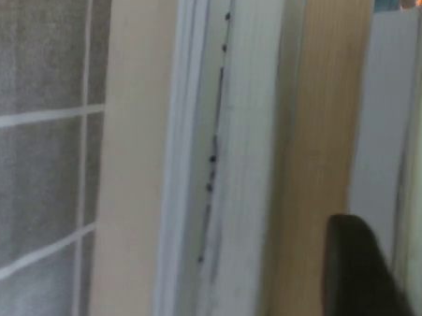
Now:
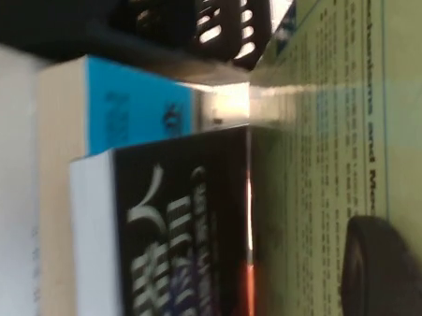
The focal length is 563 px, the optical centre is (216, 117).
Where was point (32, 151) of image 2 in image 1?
[303, 1]
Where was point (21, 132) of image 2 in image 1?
out of view
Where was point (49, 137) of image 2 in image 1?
out of view
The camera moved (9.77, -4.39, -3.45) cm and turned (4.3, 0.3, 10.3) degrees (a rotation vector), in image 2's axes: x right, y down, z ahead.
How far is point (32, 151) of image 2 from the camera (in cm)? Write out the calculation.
In image 1: (303, 1)
Lens distortion: small
Corrected for the turn = (303, 1) rotated by (-4.3, -0.3, -10.3) degrees = (281, 31)
Parallax in x = 281 - 32 = 249 px
Pixels from centre = 281 - 216 = 65 px
Depth = (focal length · move right - pixels from centre · move ahead) / parallax = (563 · 9.77 - 65 · (-3.45)) / 249 = (5500.51 - (-224.25)) / 249 = 5724.76 / 249 = 23.0 cm
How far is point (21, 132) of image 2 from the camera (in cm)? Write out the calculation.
In image 1: out of view, so can't triangulate
Depth by eye ≈ 22.7 cm
